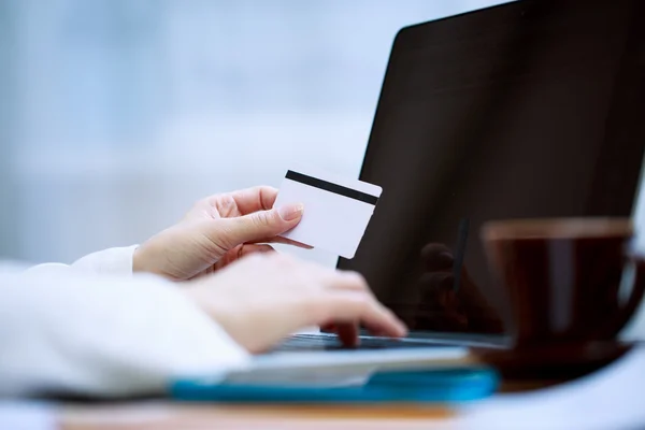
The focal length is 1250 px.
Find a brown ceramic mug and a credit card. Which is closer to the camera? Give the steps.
Brown ceramic mug: at (565, 276), depth ≈ 62.8 cm
Credit card: at (328, 209), depth ≈ 99.6 cm
Compare the depths: 62.8 < 99.6
Closer: brown ceramic mug
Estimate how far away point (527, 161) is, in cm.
85.7
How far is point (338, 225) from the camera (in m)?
0.992
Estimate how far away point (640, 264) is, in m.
0.640
